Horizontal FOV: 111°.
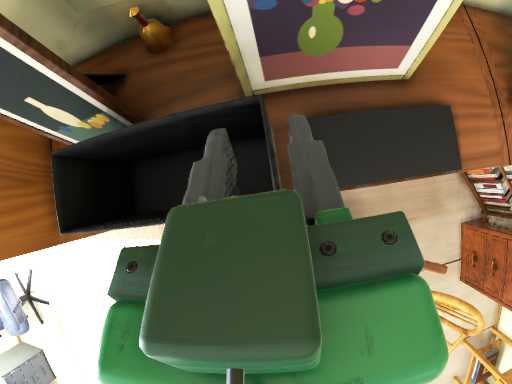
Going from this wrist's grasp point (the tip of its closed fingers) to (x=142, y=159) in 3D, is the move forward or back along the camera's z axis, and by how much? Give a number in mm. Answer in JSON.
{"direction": "forward", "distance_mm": 189}

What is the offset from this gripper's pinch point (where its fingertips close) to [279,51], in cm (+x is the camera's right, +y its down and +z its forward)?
(2.1, -11.3, 8.7)

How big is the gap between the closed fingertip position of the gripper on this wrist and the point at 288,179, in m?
0.18

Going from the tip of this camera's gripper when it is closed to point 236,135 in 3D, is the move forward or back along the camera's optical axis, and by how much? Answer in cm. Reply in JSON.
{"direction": "forward", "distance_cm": 14.3}

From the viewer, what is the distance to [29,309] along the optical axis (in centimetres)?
192.3

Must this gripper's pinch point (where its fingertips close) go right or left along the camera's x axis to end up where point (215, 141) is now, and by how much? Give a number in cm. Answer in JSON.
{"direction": "left", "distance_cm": 2.4}

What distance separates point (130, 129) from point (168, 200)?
6.48 inches

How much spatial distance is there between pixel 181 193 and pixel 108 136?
0.16 metres

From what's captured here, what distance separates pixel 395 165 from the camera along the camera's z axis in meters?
0.29

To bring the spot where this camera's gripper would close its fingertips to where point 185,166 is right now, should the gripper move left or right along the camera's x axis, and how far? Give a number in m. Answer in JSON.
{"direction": "left", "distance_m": 0.097}

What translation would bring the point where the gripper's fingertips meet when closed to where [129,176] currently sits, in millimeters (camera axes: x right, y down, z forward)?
(-184, 8, 193)

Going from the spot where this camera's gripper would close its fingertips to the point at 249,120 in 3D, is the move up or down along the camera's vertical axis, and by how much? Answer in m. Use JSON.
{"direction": "up", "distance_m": 0.036}

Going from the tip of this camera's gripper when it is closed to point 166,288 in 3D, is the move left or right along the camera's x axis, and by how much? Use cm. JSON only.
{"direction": "left", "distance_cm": 1.9}

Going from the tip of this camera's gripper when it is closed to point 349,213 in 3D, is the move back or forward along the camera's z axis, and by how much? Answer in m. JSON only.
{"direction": "back", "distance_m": 0.070}

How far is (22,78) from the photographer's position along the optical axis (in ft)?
0.52

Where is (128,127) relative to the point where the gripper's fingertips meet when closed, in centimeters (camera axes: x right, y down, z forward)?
(-10.6, -2.2, 3.7)

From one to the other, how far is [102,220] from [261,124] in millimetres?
214

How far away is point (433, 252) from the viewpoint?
147.8 cm

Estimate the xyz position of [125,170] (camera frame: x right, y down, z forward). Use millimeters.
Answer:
(-184, -30, 340)

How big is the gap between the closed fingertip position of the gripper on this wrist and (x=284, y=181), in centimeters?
18.0
